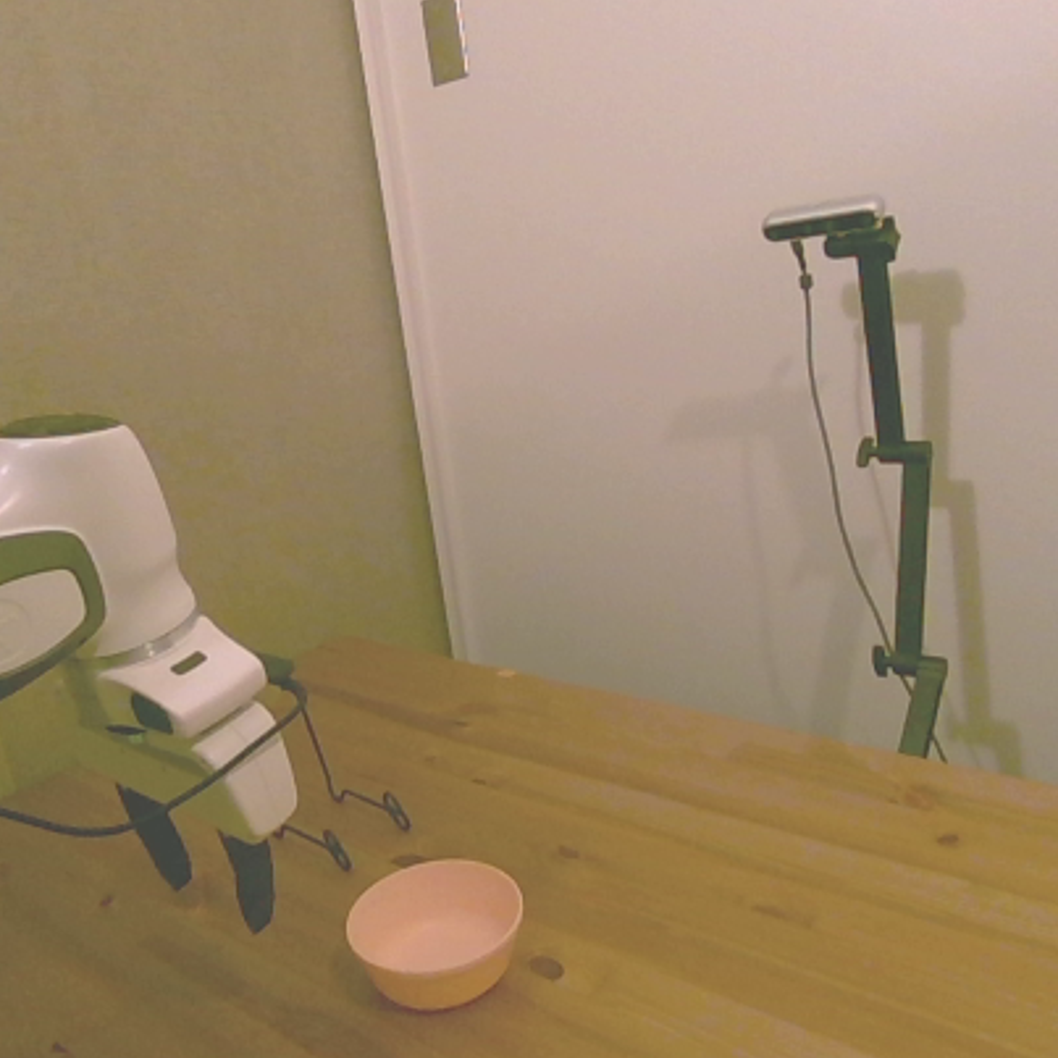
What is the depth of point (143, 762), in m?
0.652
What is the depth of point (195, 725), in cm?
57.1
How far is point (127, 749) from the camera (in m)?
0.659
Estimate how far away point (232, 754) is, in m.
0.583
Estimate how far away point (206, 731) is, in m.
0.583
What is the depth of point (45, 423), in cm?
56.0
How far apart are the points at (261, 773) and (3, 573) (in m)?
0.184
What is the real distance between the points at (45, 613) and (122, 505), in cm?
7.4
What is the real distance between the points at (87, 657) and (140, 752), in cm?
9.1
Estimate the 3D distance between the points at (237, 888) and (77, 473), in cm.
28.8
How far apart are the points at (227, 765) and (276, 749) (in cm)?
3.4
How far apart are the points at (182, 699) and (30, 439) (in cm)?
16.3
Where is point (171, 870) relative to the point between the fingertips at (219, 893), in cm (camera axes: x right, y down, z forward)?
-3.7, -1.1, 1.5
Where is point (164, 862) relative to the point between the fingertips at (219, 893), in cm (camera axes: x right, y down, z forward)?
-4.1, -1.9, 0.9
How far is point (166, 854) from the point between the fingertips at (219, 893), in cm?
4.7
